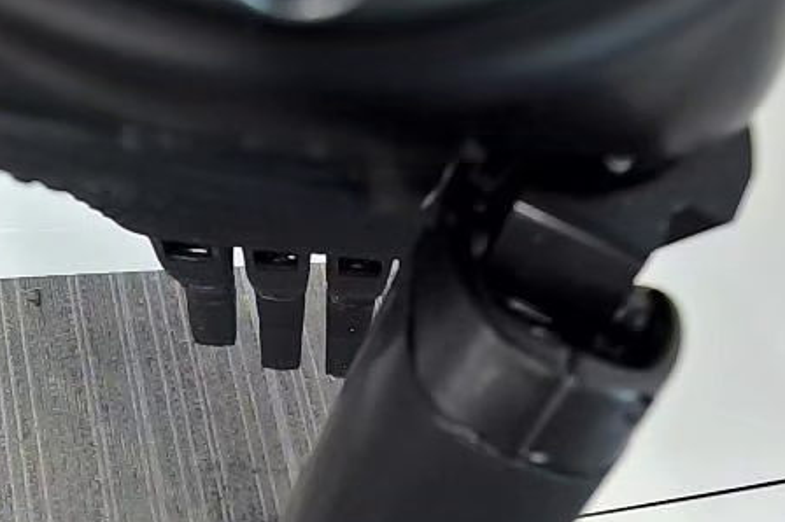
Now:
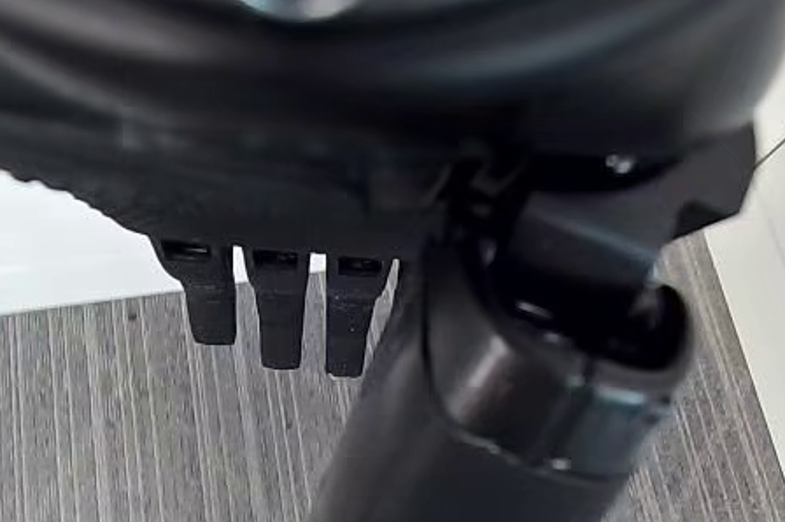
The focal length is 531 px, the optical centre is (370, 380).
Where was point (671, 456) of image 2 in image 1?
hidden
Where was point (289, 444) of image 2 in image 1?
[28, 456]
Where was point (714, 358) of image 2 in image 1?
hidden
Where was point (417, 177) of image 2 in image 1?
on the gripper
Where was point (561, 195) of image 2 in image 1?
on the gripper
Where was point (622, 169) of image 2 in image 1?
on the gripper
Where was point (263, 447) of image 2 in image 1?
out of view
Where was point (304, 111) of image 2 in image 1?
on the gripper
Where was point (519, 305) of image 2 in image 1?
on the gripper
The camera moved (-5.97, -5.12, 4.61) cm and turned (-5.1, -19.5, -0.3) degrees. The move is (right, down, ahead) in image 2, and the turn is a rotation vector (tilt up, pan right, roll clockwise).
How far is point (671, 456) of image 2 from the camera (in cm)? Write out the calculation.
Match in image 1: hidden, so can't triangulate
Estimated depth ≈ 63.0 cm
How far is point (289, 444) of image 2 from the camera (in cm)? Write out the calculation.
Match in image 1: (28, 456)
Lens distortion: small
With the camera's turn undone = (28, 456) rotated by (5.1, 19.5, 0.3) degrees = (246, 400)
Shift in y = 400 − 444 = -44 px
Pixels from centre = 400 − 380 = 20 px
Depth = (focal length × move down − pixels from centre × move ahead) / shift = (531 × (-5.12) − 20 × 4.61) / (-44) = (-2718.72 − 92.2) / (-44) = -2810.92 / (-44) = 63.9 cm
